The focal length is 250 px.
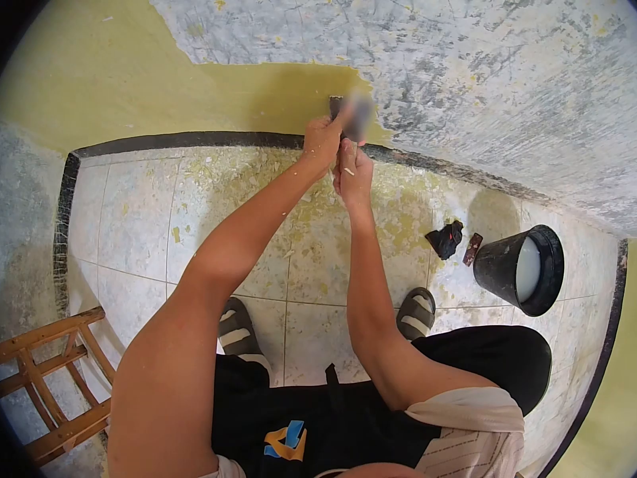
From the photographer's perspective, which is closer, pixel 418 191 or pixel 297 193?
pixel 297 193

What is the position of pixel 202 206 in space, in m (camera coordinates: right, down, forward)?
(-0.343, -0.096, 0.658)

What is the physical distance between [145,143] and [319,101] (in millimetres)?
608

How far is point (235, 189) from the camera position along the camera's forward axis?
0.66 m

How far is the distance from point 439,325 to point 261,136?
74.5cm

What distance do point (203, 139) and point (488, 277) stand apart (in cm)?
90.1

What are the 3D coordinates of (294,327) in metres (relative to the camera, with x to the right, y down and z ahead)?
(-0.070, 0.247, 0.649)

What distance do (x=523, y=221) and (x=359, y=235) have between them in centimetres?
70.0

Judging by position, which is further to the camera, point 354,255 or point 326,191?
point 326,191

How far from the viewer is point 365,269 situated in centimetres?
43.3

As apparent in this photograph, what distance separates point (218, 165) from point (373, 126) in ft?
1.48

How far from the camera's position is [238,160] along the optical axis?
2.160 ft

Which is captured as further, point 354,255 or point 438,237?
point 438,237

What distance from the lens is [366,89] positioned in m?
0.34

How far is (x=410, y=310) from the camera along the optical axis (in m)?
0.60

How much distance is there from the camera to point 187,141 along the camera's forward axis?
2.067ft

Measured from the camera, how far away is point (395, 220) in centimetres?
65.4

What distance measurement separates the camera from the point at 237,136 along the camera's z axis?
59.7 centimetres

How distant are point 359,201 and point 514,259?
1.259ft

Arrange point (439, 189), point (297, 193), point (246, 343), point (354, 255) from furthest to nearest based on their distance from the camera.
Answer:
point (439, 189) > point (246, 343) > point (354, 255) > point (297, 193)

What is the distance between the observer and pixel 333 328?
0.65 meters

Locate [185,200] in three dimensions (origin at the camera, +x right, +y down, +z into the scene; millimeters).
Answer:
(-406, -115, 659)

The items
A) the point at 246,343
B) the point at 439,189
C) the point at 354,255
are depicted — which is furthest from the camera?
the point at 439,189
